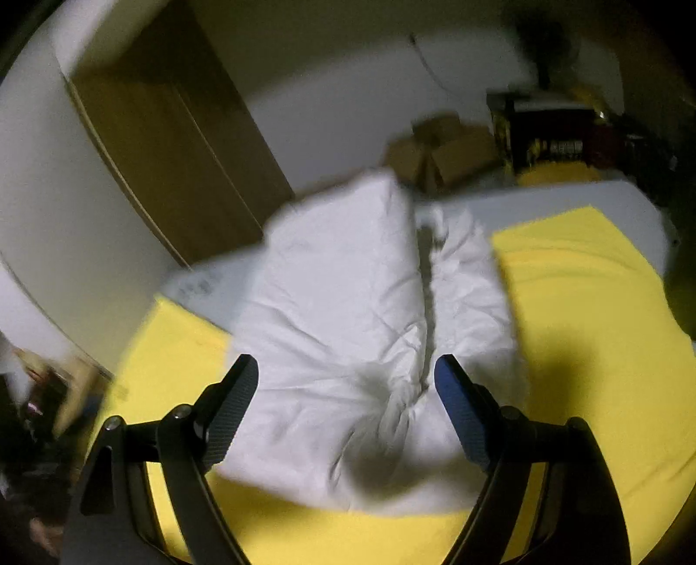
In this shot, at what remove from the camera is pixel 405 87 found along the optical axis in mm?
1189

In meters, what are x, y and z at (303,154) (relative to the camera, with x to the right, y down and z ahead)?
(-0.272, -0.877, 1.630)

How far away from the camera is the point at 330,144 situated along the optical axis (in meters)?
1.545

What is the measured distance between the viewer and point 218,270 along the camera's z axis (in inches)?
27.76

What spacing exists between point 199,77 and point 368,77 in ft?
3.149

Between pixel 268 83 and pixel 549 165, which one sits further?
pixel 268 83

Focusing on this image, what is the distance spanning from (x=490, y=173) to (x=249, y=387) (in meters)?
1.424

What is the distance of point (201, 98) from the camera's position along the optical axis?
1.001 metres

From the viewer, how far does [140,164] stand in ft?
2.360

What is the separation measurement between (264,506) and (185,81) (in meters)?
1.624

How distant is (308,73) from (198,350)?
1566 millimetres

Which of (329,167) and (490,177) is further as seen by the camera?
(329,167)

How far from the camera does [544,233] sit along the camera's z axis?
0.323m

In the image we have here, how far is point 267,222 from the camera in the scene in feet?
4.863

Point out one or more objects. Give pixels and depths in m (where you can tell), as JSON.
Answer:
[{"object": "wooden wardrobe", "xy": [174, 143], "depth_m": 0.874}, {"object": "garment", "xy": [348, 321]}, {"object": "yellow cloth", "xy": [587, 304]}, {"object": "dark crate", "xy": [553, 134]}]

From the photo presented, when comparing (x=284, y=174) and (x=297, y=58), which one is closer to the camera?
(x=297, y=58)

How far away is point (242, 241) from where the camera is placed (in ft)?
4.116

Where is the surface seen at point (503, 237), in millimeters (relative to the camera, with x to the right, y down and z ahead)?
(245, -75, 354)
